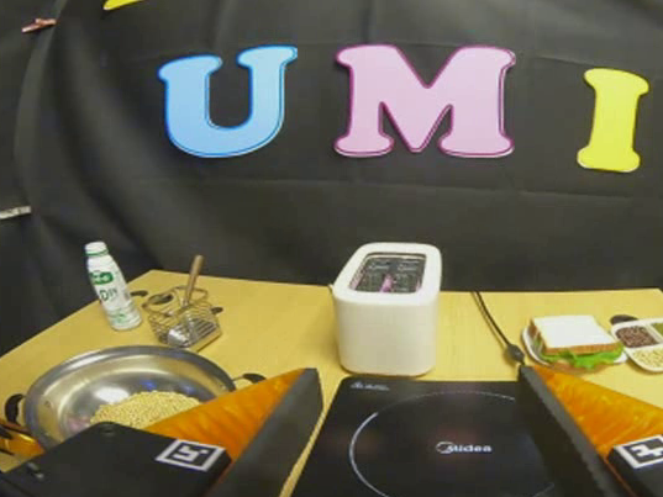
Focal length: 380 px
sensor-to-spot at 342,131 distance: 707 millimetres
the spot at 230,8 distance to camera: 659 millimetres
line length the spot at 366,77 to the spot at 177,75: 475 millimetres
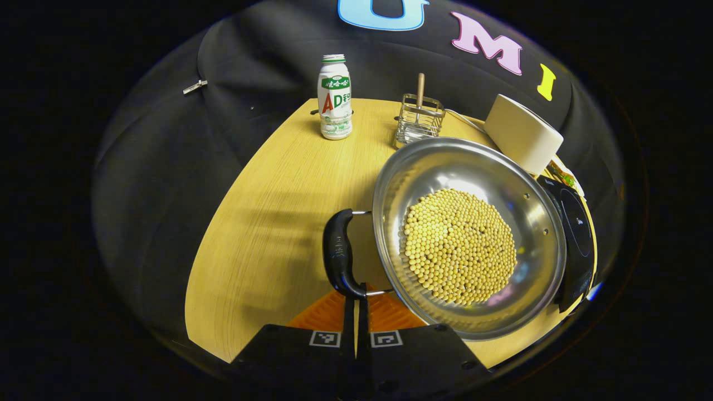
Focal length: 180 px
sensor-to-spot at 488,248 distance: 194 millimetres
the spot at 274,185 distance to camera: 255 millimetres
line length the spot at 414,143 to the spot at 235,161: 688 millimetres
